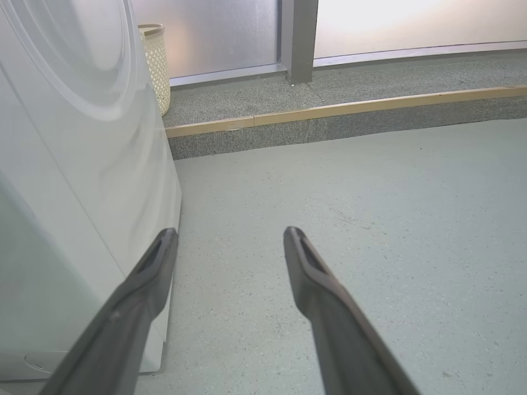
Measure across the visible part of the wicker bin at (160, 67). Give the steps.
Real size ~ 22.9 cm
Edges: (150, 24), (169, 101)
Size in pixels = sqrt((169 - 150)**2 + (101 - 24)**2) = 79 px
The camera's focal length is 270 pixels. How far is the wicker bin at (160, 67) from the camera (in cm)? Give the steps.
Depth = focal length * real size / size in pixels = 270 * 22.9 / 79 = 78.3 cm
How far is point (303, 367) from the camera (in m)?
0.41
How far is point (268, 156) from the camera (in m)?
0.89
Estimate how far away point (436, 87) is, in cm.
88.4
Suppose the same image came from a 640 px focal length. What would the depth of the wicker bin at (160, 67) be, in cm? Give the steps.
Depth = focal length * real size / size in pixels = 640 * 22.9 / 79 = 185.5 cm
